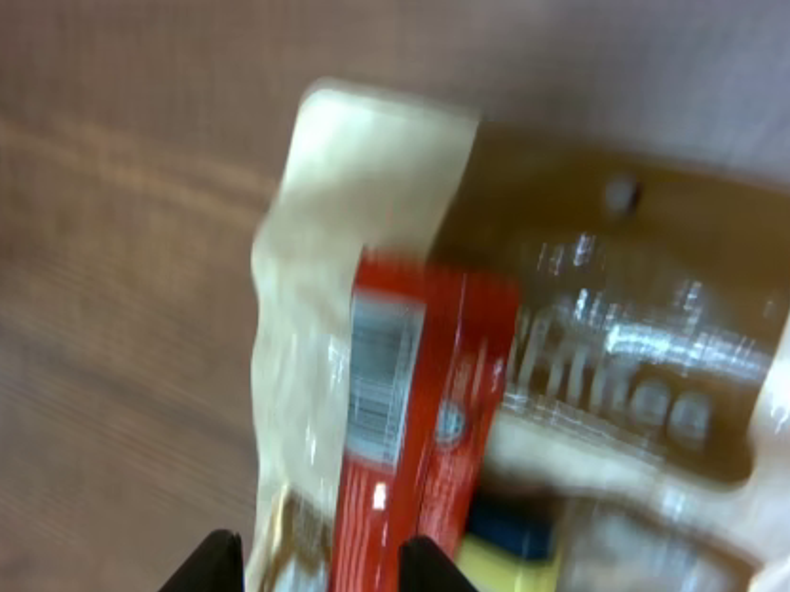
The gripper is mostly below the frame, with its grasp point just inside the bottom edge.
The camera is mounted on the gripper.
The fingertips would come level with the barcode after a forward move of 39 mm.
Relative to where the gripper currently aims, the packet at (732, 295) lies 77 mm to the right and 30 mm up.
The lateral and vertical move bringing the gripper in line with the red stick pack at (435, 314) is 21 mm to the right and 26 mm up.
